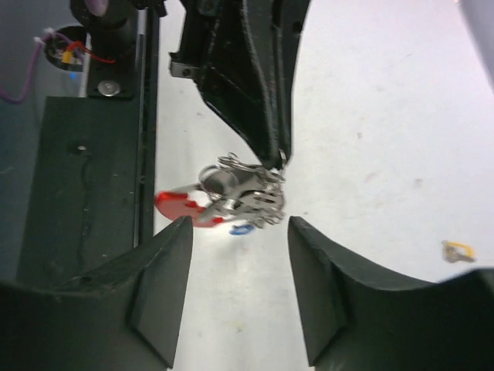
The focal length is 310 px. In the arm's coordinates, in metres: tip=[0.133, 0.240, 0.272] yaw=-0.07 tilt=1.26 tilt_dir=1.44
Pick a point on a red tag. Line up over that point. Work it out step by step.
Red tag: pixel (174, 205)
Where the gripper would land: (202, 276)
Gap right in the picture: about -0.035 m
Gap up in the picture: about 0.029 m
Picture right, in the arm's axes = (cos(yaw), sin(yaw)) = (cos(-0.07), sin(-0.07)) = (0.998, -0.070)
Picture up, in the arm's axes = (-sin(yaw), cos(yaw)) = (0.070, 0.998)
Move = gap right * picture right + gap up * picture up = -0.035 * (0.998, -0.070) + 0.029 * (0.070, 0.998) = (-0.033, 0.031) m
Target = tip + move = (0.133, 0.240) + (-0.033, 0.031) = (0.100, 0.271) m
Distance to move = sqrt((-0.033)^2 + 0.031^2) = 0.045 m
Already lined up (within 0.02 m)? 0.045 >= 0.02, so no
